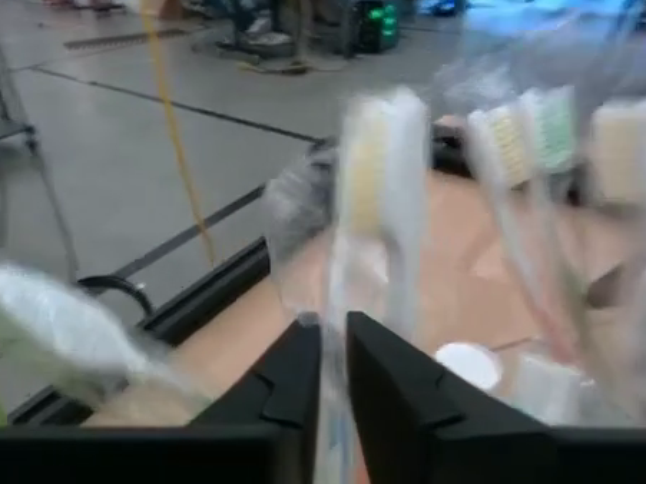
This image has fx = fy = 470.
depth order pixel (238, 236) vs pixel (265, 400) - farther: pixel (238, 236)
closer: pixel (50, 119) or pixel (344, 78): pixel (50, 119)
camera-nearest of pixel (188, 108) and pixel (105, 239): pixel (105, 239)
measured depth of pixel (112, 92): 3.6 metres
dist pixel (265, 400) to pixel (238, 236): 1.9 metres
